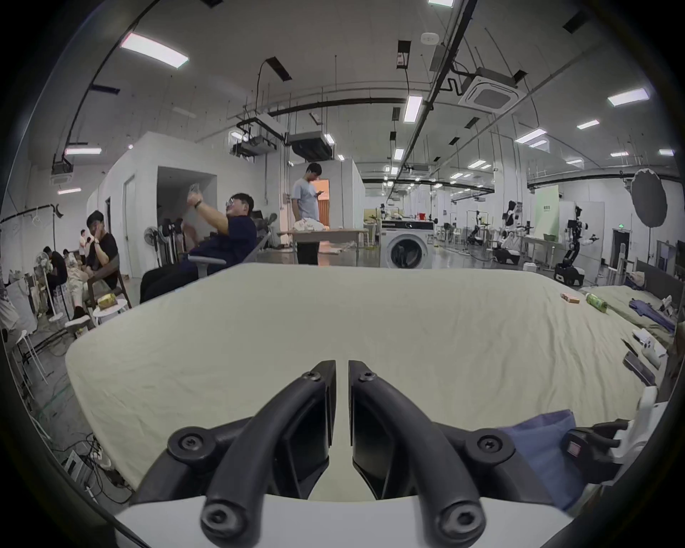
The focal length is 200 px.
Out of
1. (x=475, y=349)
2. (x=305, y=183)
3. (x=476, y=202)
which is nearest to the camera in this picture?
(x=475, y=349)

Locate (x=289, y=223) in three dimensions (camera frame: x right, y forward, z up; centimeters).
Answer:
(-197.2, 710.4, 185.5)

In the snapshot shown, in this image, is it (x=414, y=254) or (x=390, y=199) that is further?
(x=390, y=199)

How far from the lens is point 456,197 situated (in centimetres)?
716.0

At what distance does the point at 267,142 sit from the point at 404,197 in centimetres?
551.5

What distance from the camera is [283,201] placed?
21.595ft

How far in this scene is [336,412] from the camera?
246 mm

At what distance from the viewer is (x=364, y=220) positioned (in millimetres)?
7951

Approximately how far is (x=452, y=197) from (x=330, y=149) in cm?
520.9

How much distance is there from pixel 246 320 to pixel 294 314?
136mm

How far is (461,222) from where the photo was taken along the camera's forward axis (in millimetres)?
7371

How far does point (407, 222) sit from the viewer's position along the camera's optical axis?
2.055 metres

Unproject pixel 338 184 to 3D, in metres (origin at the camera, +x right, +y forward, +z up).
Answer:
(-0.148, 6.670, 3.145)

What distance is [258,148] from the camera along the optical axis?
524.0 centimetres

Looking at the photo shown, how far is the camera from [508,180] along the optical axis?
4.855 m

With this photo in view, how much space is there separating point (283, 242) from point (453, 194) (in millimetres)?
7022

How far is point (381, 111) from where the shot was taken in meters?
5.958

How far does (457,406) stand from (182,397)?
43.4 centimetres

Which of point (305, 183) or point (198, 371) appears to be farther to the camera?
point (305, 183)

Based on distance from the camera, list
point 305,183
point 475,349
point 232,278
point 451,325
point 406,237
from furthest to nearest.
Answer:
1. point 305,183
2. point 406,237
3. point 232,278
4. point 451,325
5. point 475,349

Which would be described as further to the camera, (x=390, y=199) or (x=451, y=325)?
(x=390, y=199)

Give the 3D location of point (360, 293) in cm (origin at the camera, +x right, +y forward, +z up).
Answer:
(6.2, 72.5, -6.7)

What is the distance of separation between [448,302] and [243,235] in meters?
1.291
